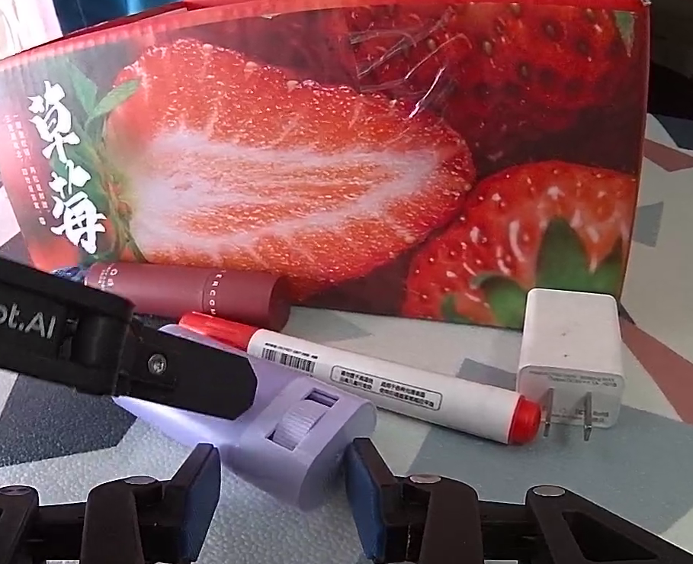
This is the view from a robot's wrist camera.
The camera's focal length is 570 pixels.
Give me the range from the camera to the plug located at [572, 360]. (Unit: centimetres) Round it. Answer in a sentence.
The distance from the camera to the plug located at [572, 360] comes out to 17 centimeters.
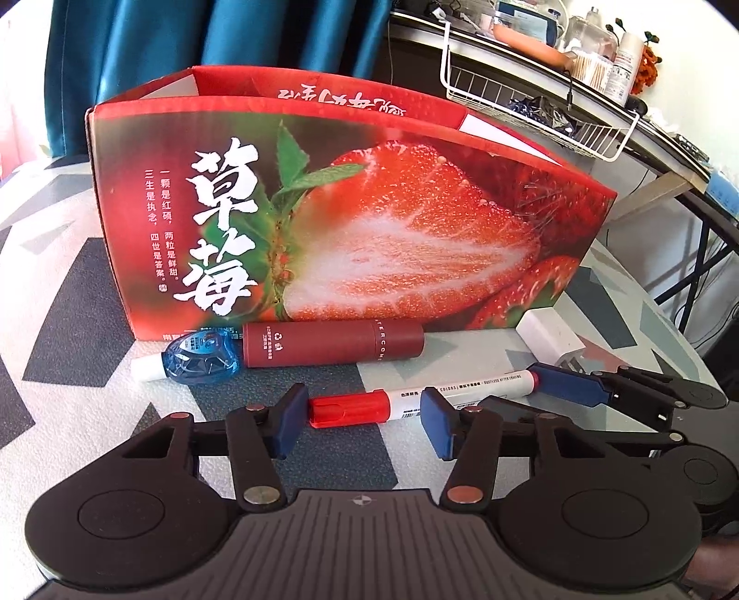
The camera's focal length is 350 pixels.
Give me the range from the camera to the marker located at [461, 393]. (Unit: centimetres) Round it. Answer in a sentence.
The distance from the camera to the marker located at [461, 393] comes out to 17 centimeters.
